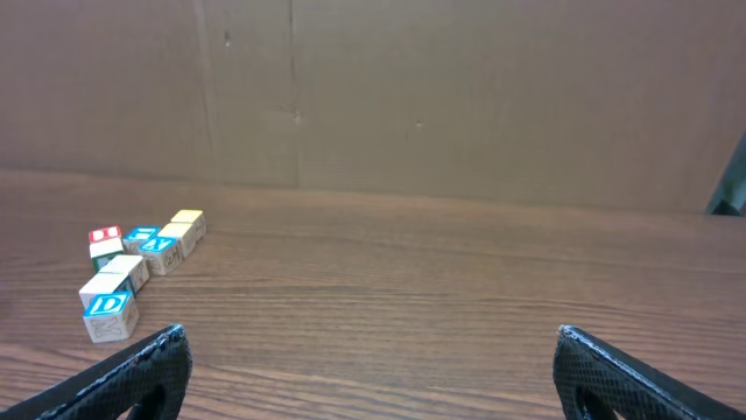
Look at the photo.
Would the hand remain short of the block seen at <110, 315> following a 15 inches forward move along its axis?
Nope.
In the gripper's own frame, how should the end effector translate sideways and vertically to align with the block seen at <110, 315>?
Move the gripper 22.1 centimetres left and 14.3 centimetres down.
